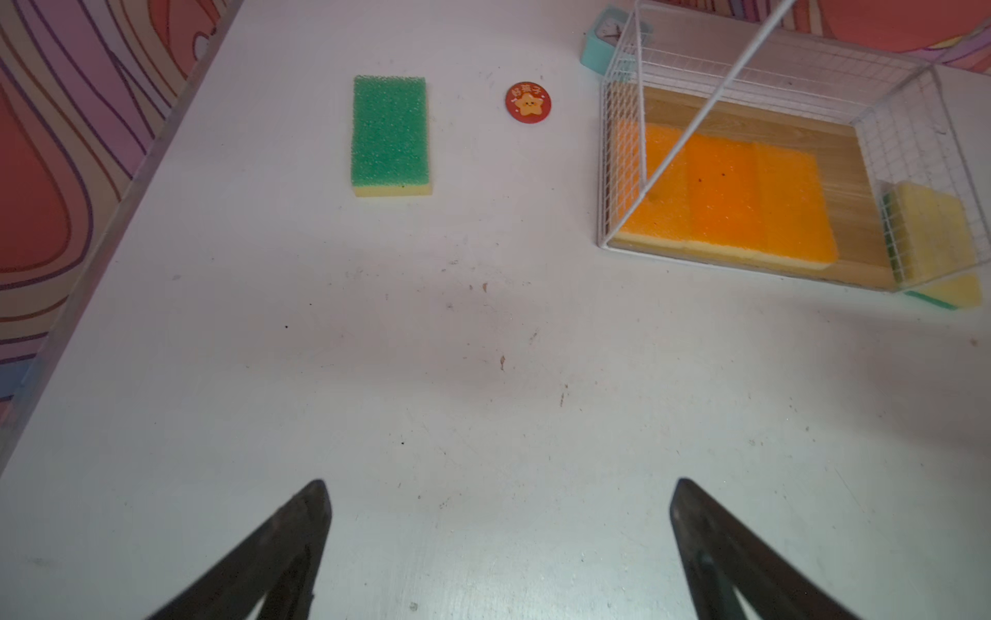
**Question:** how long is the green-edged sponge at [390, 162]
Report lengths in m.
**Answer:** 0.117 m

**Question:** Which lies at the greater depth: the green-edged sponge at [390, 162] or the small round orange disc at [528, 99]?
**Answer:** the small round orange disc

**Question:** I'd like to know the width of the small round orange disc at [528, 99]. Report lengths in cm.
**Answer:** 4.9 cm

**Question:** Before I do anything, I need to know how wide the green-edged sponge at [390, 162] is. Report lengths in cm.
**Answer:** 6.7 cm

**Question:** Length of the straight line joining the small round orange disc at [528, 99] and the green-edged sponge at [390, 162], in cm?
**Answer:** 16.3 cm

